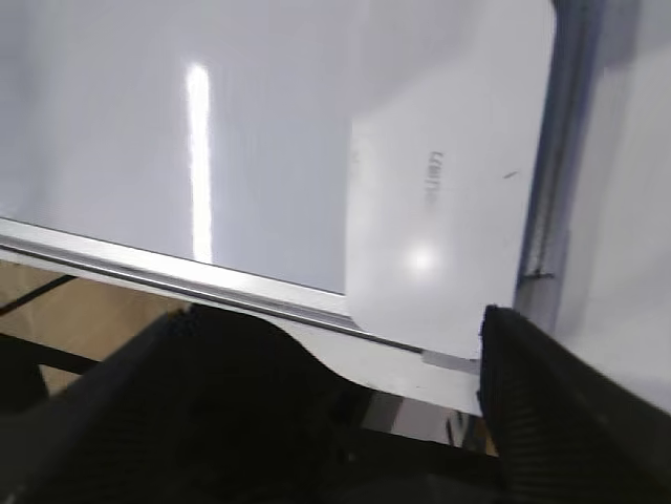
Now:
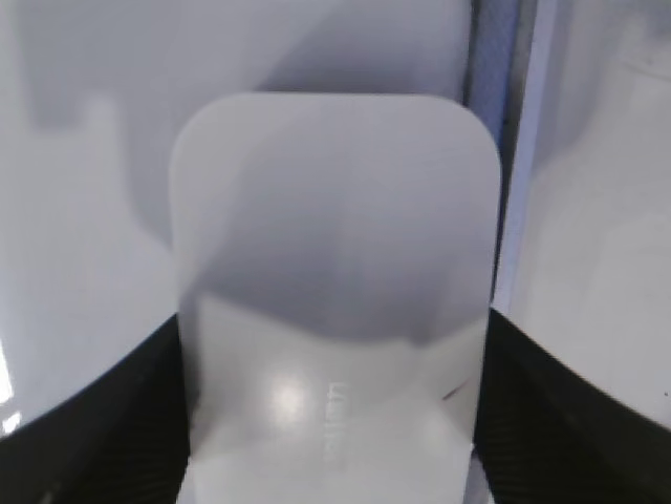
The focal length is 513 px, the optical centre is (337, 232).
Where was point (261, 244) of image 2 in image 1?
[401, 57]
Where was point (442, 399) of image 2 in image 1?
[504, 177]
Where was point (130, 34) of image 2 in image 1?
out of view
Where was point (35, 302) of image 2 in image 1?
[272, 119]
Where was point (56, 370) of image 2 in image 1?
[275, 167]
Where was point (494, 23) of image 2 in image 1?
out of view
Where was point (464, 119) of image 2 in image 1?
out of view
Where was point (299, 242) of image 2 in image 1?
[423, 57]
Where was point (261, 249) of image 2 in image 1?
[400, 60]
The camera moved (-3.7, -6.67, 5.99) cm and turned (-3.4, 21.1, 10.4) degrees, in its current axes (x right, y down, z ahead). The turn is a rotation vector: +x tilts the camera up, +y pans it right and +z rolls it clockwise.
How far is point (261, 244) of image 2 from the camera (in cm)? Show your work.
Same point in image 1: (401, 57)
Lens distortion: small
Without the rotation = (401, 57) rotated by (3.4, -21.1, -10.4) degrees = (171, 24)
Disparity in y = 24 - 244 = -220 px
Pixels from centre = 24 - 232 = -208 px
Depth = (focal length × move down - pixels from centre × move ahead) / disparity = (513 × (-6.67) - (-208) × 5.99) / (-220) = (-3421.71 - (-1245.92)) / (-220) = -2175.79 / (-220) = 9.9 cm
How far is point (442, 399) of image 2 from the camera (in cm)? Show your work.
Same point in image 1: (504, 177)
Lens distortion: small
Without the rotation = (504, 177) rotated by (3.4, -21.1, -10.4) degrees = (296, 138)
Disparity in y = 138 - 399 = -261 px
Pixels from centre = 138 - 232 = -94 px
Depth = (focal length × move down - pixels from centre × move ahead) / disparity = (513 × (-6.67) - (-94) × 5.99) / (-261) = (-3421.71 - (-563.06)) / (-261) = -2858.65 / (-261) = 11.0 cm
